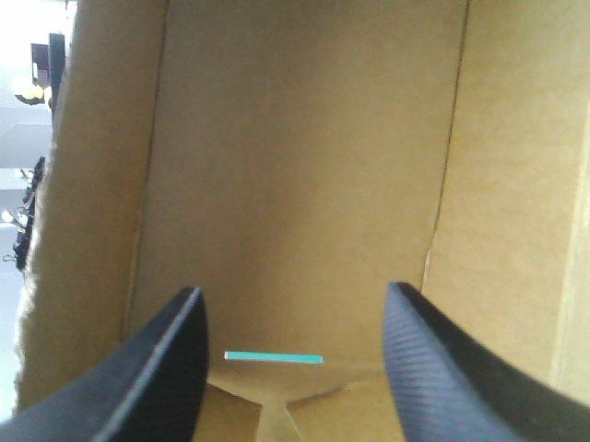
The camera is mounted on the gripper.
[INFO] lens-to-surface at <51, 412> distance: 66 millimeters.
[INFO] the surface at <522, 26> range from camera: 230 millimeters.
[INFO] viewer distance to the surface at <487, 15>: 249 millimeters.
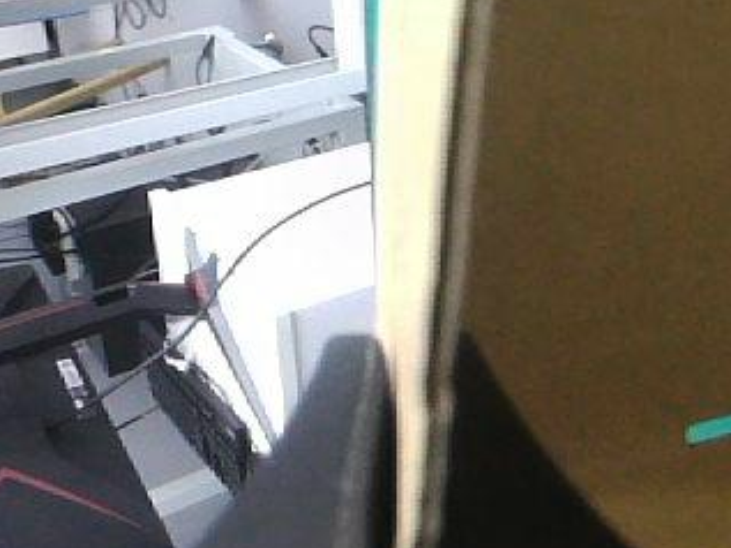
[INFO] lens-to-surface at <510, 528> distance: 83 millimeters.
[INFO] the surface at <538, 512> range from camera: 85 millimeters.
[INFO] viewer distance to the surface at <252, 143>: 2597 millimeters.
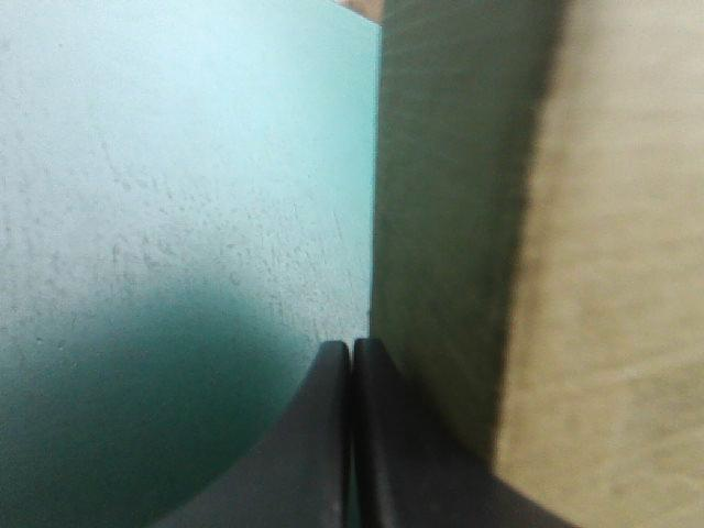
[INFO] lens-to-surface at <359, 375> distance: 101 millimeters.
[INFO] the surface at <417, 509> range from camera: 60 millimeters.
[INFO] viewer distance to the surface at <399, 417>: 84 millimeters.
